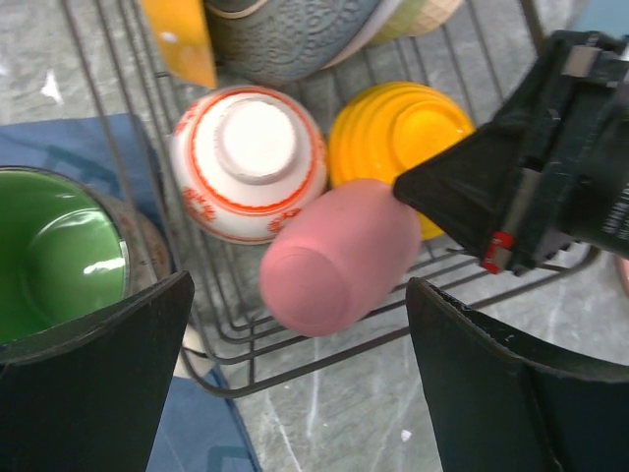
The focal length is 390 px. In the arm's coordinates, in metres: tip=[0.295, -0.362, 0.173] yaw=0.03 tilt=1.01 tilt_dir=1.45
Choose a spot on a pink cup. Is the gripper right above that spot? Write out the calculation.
Pink cup: pixel (332, 265)
Spot straight below the gripper: (282, 283)
Error right in the picture ≈ 0.023 m
Error up in the picture ≈ 0.008 m
Picture right, in the arm's axes = (cos(yaw), sin(yaw)) = (cos(0.03), sin(0.03)) = (1.000, 0.030)
Picture up, in the arm's axes = (-sin(yaw), cos(yaw)) = (-0.030, 1.000)
Move = error right × picture right + error up × picture up = 0.023 × (1.000, 0.030) + 0.008 × (-0.030, 1.000) = (0.023, 0.009) m
Goal = tip + move = (0.295, -0.362) + (0.023, 0.009) = (0.318, -0.353) m
Length of the move = √(0.023² + 0.009²) = 0.025 m
Lined up (within 0.02 m)? 0.025 ≥ 0.02, so no
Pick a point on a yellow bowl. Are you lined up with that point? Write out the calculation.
Yellow bowl: pixel (178, 24)
Spot straight below the gripper: (282, 283)
Error right in the picture ≈ -0.053 m
Error up in the picture ≈ 0.114 m
Picture right, in the arm's axes = (cos(yaw), sin(yaw)) = (cos(0.03), sin(0.03)) = (1.000, 0.030)
Picture up, in the arm's axes = (-sin(yaw), cos(yaw)) = (-0.030, 1.000)
Move = error right × picture right + error up × picture up = -0.053 × (1.000, 0.030) + 0.114 × (-0.030, 1.000) = (-0.056, 0.112) m
Goal = tip + move = (0.295, -0.362) + (-0.056, 0.112) = (0.239, -0.250) m
Length of the move = √((-0.056)² + 0.112²) = 0.125 m
Lined up (within 0.02 m)? 0.125 ≥ 0.02, so no
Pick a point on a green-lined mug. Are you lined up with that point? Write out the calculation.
Green-lined mug: pixel (71, 255)
Spot straight below the gripper: (282, 283)
Error right in the picture ≈ -0.133 m
Error up in the picture ≈ 0.016 m
Picture right, in the arm's axes = (cos(yaw), sin(yaw)) = (cos(0.03), sin(0.03)) = (1.000, 0.030)
Picture up, in the arm's axes = (-sin(yaw), cos(yaw)) = (-0.030, 1.000)
Move = error right × picture right + error up × picture up = -0.133 × (1.000, 0.030) + 0.016 × (-0.030, 1.000) = (-0.133, 0.012) m
Goal = tip + move = (0.295, -0.362) + (-0.133, 0.012) = (0.162, -0.350) m
Length of the move = √((-0.133)² + 0.012²) = 0.134 m
Lined up (within 0.02 m)? 0.134 ≥ 0.02, so no
